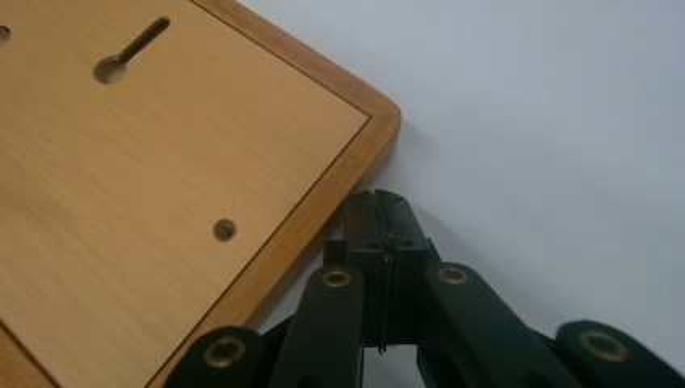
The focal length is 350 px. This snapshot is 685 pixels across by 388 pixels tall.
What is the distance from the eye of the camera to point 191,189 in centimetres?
9.3

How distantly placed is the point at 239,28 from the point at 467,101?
0.08m

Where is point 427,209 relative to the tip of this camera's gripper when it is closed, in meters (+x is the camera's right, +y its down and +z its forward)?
(0.020, -0.001, 0.007)

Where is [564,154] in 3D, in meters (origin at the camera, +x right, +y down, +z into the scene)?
(0.079, -0.014, 0.124)

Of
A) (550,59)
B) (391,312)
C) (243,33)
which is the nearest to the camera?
(391,312)

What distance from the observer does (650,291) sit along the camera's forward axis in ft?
0.36

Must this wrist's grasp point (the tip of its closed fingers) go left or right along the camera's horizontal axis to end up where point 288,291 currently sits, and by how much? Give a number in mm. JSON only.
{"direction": "left", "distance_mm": 24}

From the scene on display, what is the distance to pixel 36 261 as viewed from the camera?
0.291ft

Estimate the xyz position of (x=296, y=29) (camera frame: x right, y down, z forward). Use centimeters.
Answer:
(-1.9, -6.7, 14.4)

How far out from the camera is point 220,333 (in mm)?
59

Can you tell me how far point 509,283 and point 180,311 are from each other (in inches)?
3.79

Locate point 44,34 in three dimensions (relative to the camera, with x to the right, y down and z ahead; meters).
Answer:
(-0.094, -0.050, 0.111)

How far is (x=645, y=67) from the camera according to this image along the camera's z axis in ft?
0.44

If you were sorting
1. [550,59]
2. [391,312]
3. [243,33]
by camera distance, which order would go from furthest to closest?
1. [550,59]
2. [243,33]
3. [391,312]

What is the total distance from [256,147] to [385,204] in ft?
0.12

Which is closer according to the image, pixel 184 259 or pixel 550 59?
pixel 184 259

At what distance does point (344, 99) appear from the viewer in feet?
0.32

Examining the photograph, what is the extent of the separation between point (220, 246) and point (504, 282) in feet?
0.28

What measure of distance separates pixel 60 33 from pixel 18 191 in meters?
0.05

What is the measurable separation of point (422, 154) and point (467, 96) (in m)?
0.03

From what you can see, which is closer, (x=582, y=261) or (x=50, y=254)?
(x=50, y=254)

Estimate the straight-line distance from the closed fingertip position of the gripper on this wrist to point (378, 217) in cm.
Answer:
2.6

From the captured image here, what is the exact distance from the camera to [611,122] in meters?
0.13

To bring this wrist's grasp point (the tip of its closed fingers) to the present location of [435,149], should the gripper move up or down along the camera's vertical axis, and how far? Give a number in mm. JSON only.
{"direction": "up", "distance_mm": 22}

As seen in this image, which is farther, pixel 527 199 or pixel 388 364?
pixel 527 199

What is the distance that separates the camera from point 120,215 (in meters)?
0.09

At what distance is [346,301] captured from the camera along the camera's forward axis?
0.06 meters
